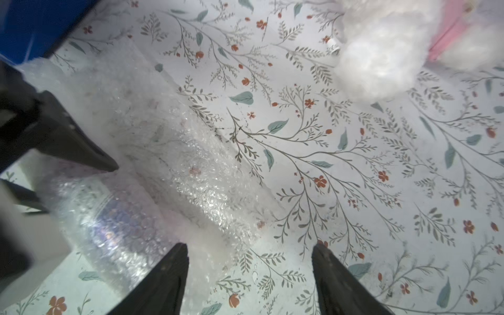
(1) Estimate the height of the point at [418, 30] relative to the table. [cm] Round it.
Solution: 12
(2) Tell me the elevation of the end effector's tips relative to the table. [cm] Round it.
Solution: 12
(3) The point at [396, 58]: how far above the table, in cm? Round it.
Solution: 11
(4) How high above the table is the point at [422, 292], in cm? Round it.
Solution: 0
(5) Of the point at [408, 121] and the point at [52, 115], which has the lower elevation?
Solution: point at [408, 121]
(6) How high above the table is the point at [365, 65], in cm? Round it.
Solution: 10
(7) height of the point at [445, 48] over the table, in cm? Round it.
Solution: 6
